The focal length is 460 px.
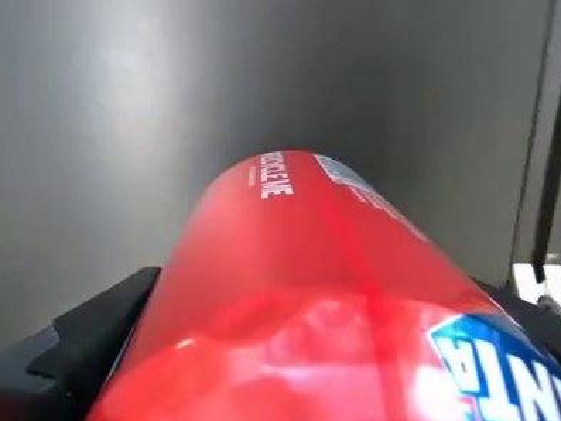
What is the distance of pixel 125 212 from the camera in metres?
0.184

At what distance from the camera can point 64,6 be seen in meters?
0.165

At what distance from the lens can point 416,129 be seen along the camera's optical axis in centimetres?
17.4

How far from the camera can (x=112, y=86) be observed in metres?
0.172

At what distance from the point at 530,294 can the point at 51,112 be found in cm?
19.6

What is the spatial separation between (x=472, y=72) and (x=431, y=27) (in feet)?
0.073

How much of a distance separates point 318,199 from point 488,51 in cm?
11.3

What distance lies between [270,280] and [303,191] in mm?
42

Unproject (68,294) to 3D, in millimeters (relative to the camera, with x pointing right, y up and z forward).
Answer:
(-92, -37, 193)

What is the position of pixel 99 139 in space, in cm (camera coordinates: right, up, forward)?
(-7.2, 2.8, 17.7)

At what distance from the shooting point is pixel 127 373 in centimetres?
5.5

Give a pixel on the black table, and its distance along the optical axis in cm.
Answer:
[12, 122], 17.5 cm

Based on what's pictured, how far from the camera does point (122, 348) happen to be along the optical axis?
0.074m

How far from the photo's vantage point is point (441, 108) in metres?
0.172

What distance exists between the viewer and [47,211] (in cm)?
18.4
